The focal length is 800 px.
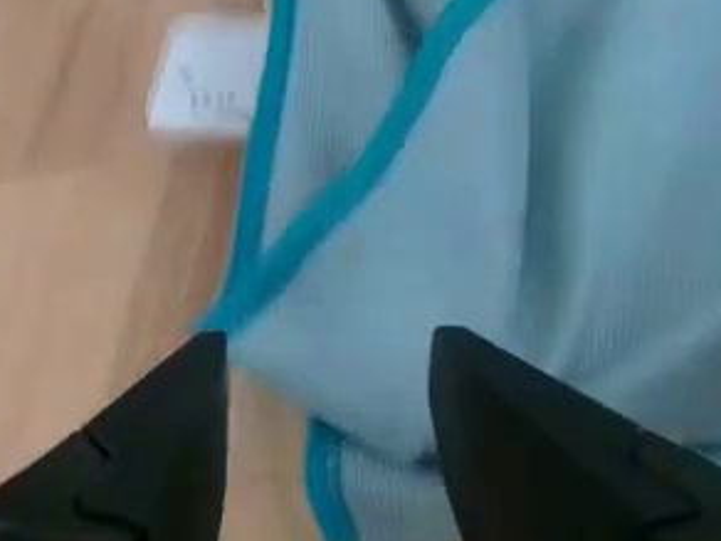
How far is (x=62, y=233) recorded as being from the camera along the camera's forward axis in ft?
0.67

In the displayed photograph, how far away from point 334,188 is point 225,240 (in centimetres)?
5.6

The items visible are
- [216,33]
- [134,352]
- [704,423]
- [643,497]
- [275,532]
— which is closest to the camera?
[643,497]

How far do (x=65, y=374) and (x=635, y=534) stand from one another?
0.496 ft

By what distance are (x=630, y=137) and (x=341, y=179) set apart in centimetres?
5.3

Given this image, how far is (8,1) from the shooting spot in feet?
0.87

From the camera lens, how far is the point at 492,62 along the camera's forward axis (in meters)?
0.15

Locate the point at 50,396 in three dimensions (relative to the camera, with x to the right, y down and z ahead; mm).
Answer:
(-74, 30, 183)

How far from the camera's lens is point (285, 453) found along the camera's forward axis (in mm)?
158

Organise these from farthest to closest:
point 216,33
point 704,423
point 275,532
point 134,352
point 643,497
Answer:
point 216,33
point 134,352
point 275,532
point 704,423
point 643,497

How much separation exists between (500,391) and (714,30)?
10.5 centimetres

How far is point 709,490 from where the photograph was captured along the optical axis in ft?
0.22

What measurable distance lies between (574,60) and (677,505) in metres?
0.11

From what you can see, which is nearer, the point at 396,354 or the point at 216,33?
the point at 396,354

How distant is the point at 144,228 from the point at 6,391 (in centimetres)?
5.3

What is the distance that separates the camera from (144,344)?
0.592ft

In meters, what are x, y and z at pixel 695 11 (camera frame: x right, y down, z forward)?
(0.063, -0.050, 0.160)

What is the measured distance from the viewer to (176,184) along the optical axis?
0.20 meters

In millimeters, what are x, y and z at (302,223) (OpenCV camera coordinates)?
(-10, -8, 136)

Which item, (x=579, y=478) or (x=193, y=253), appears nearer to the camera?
(x=579, y=478)

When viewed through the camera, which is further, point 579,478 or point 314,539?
point 314,539

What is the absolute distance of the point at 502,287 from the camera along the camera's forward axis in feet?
0.45

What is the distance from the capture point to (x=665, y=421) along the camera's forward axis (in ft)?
0.43
